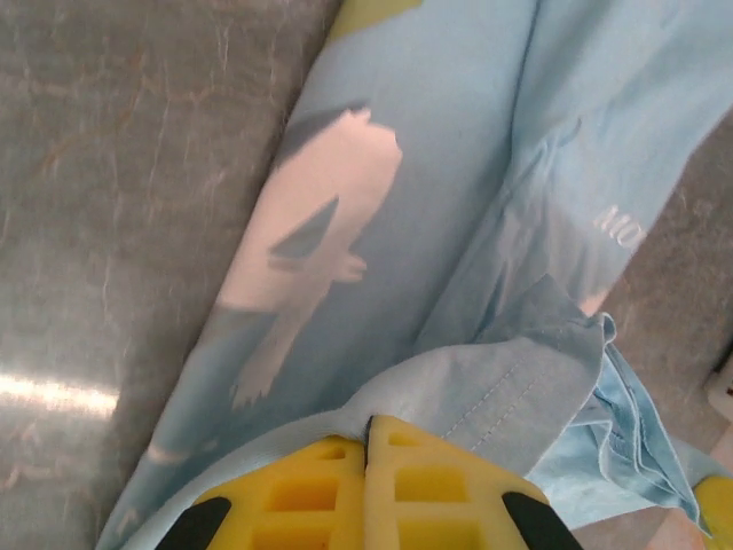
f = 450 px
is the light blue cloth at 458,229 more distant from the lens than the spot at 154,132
yes
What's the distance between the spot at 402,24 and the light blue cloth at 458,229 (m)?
They're about 0.087 m apart.
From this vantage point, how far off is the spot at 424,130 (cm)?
It's roughly 17.4 cm from the lens.
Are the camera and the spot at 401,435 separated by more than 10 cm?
no
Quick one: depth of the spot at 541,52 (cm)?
Maybe 17.3 cm.
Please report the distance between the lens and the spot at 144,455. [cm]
Its depth is about 16.5 cm.
